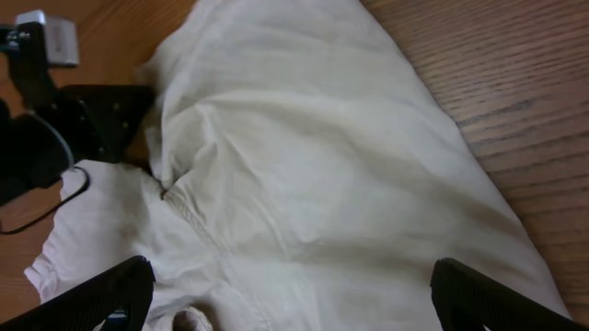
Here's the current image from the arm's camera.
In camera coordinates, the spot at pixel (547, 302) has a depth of 17.4 centimeters.
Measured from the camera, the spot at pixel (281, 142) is 26.0 centimeters away.
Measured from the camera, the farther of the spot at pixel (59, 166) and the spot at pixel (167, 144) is the spot at pixel (167, 144).
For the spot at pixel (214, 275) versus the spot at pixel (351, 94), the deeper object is the spot at pixel (214, 275).
